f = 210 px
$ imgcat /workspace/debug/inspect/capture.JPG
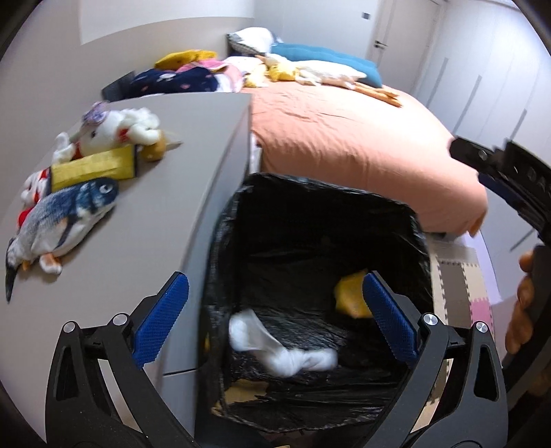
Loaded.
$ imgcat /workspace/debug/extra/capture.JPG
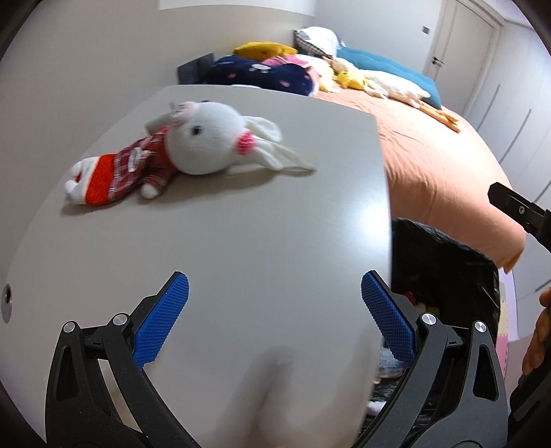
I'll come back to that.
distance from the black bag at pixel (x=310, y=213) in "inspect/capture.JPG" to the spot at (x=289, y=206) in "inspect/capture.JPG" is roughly 0.043 m
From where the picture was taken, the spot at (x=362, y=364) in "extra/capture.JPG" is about 0.133 m away.
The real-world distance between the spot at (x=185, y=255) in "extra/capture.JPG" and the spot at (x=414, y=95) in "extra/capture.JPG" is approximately 1.701 m.
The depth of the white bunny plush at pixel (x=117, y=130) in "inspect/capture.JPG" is 0.208 m.
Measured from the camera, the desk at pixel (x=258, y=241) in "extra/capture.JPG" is 0.193 m away.
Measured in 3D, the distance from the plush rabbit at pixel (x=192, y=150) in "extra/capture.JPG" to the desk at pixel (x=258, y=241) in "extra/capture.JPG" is 0.114 m.
